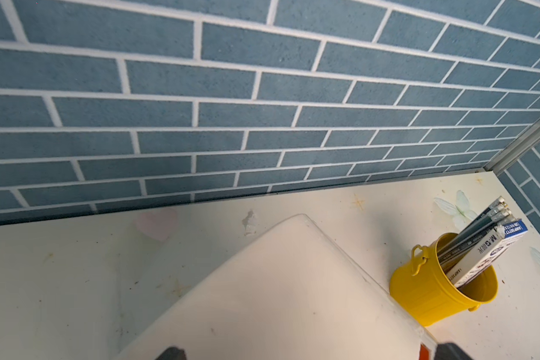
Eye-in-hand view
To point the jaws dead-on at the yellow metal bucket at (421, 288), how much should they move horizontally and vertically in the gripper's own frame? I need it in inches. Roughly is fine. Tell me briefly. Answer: Go 6 inches to the right and 8 inches down.
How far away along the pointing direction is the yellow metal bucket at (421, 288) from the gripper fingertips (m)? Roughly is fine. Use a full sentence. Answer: The axial distance from the jaws to the yellow metal bucket at (421, 288) is 0.23 metres.
